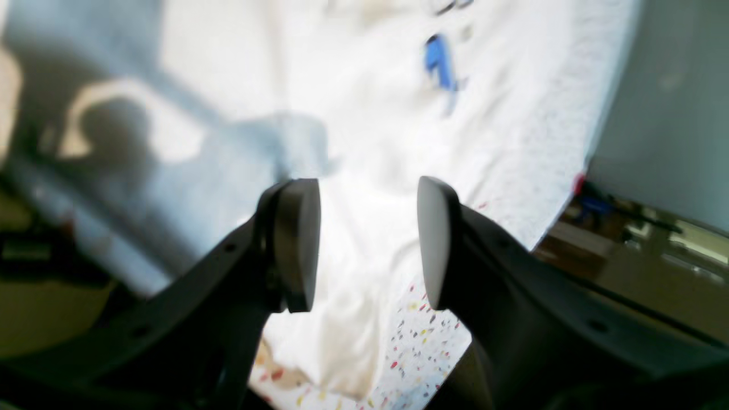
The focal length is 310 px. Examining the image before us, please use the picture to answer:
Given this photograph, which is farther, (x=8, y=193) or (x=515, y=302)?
(x=8, y=193)

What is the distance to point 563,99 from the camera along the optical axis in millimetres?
458

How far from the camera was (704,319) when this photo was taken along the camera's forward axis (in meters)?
1.37

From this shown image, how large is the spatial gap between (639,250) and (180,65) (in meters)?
2.08

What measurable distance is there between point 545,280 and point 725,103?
2.610 feet

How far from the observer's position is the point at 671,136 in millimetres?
616

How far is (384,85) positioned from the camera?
20.4 centimetres

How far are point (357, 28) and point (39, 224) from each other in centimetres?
16.7

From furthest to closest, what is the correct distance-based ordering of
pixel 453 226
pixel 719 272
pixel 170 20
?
pixel 719 272 → pixel 170 20 → pixel 453 226

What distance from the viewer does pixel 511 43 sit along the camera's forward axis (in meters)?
0.30

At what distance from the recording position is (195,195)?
0.477 feet

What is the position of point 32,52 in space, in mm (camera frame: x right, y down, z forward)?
(-103, -48, 95)

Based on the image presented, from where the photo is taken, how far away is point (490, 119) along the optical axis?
333 millimetres

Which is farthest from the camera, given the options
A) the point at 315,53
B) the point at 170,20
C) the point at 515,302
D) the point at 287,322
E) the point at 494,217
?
the point at 494,217

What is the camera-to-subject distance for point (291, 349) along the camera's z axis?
22.6 cm

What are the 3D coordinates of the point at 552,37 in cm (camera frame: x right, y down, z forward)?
(21.6, -19.4, 35.6)

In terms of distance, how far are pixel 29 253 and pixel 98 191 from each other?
0.102 ft

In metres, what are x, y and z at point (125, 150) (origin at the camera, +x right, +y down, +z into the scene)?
(-0.092, -0.021, 0.120)

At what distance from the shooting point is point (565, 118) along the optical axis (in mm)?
495

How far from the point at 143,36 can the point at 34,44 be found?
1.19 inches

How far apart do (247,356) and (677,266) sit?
211.7cm

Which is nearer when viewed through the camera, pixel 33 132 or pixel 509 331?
pixel 509 331

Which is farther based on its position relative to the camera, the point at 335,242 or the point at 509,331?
the point at 335,242
